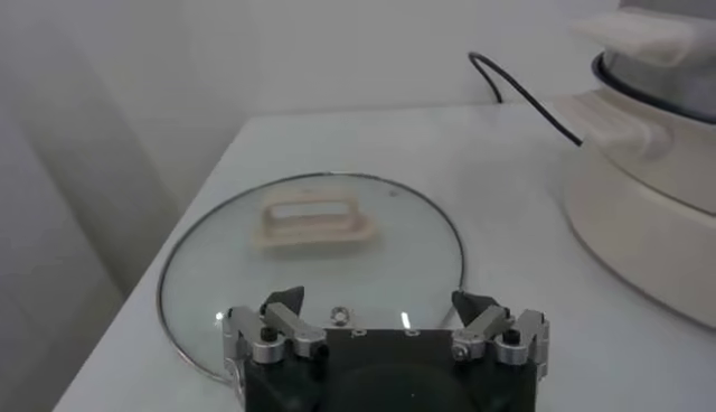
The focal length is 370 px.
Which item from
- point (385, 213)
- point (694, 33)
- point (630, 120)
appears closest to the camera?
point (694, 33)

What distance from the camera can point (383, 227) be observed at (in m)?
0.368

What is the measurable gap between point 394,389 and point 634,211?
0.819 ft

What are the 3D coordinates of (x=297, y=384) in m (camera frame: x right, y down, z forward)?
(-0.023, 0.065, 0.134)

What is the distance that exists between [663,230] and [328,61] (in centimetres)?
49.7

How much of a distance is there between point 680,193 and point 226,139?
628mm

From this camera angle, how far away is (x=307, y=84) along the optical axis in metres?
0.614

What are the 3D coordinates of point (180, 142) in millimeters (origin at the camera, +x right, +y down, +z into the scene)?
(-323, -117, 659)

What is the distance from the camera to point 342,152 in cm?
51.4

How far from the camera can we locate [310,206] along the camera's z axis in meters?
0.334

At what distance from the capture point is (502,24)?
1.880ft

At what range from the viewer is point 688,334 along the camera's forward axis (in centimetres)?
26.1

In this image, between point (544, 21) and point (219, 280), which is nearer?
point (219, 280)

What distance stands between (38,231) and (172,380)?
0.434m

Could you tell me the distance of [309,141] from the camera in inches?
21.49

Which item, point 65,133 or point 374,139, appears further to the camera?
point 65,133

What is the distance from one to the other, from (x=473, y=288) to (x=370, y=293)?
86mm

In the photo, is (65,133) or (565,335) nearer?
(565,335)

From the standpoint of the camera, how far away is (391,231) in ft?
1.190

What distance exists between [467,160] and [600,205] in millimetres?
195

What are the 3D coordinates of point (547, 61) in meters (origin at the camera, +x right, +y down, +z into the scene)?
(0.314, -0.245, 0.612)

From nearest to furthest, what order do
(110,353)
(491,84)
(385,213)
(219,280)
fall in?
(110,353) → (219,280) → (385,213) → (491,84)

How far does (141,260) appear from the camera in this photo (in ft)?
2.679
